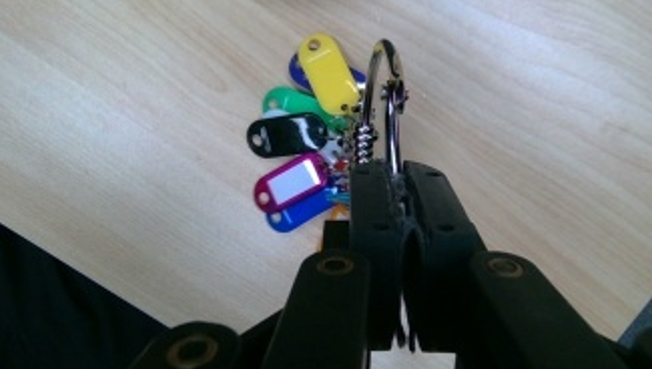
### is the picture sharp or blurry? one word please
blurry

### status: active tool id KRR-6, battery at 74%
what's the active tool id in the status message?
KRR-6

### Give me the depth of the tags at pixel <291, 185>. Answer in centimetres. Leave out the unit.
23.6

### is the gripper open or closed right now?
mostly closed

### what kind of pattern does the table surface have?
it has a pale wood grain pattern.

